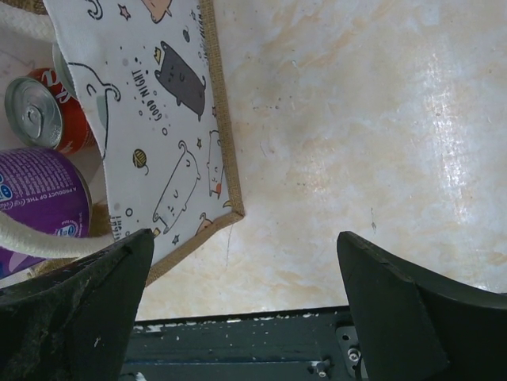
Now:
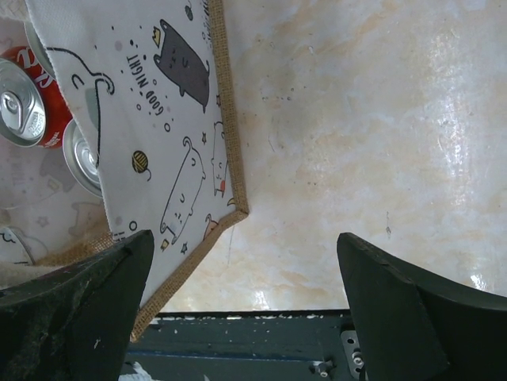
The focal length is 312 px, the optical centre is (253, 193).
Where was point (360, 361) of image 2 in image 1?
[356, 357]
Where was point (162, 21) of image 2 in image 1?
[162, 42]
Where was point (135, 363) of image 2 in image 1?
[138, 373]
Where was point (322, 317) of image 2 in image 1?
[317, 315]
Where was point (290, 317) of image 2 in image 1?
[287, 317]
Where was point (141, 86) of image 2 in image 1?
[143, 95]
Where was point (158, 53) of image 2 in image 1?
[159, 69]
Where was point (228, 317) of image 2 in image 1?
[228, 321]
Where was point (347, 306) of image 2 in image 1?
[342, 304]
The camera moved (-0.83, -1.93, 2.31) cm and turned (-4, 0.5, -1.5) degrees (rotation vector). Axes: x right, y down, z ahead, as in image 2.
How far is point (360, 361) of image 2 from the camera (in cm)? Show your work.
In image 1: (356, 357)
Lens distortion: small
With the camera's turn undone = (356, 357) rotated by (4, -0.5, 1.5) degrees = (346, 332)
Disparity in y = 332 - 361 = -29 px
Pixels from centre = 332 - 193 = 139 px
Depth = (focal length * move down - pixels from centre * move ahead) / disparity = (312 * (-1.93) - 139 * 2.31) / (-29) = (-602.16 - 321.09) / (-29) = -923.25 / (-29) = 31.8 cm
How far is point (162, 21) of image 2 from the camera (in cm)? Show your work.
In image 1: (162, 42)
Lens distortion: small
With the camera's turn undone = (162, 42) rotated by (4, -0.5, 1.5) degrees = (160, 11)
Disparity in y = 11 - 21 = -10 px
Pixels from centre = 11 - 193 = -182 px
Depth = (focal length * move down - pixels from centre * move ahead) / disparity = (312 * (-1.93) - (-182) * 2.31) / (-10) = (-602.16 - (-420.42)) / (-10) = -181.74 / (-10) = 18.2 cm
